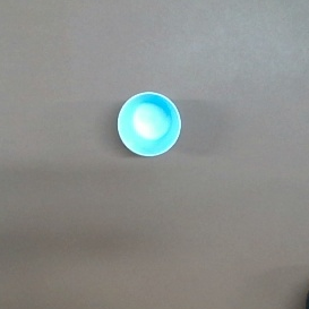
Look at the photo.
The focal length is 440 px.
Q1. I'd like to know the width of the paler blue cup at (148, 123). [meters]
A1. About 0.083 m.

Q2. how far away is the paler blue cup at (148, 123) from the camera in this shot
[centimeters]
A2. About 59.2 cm.

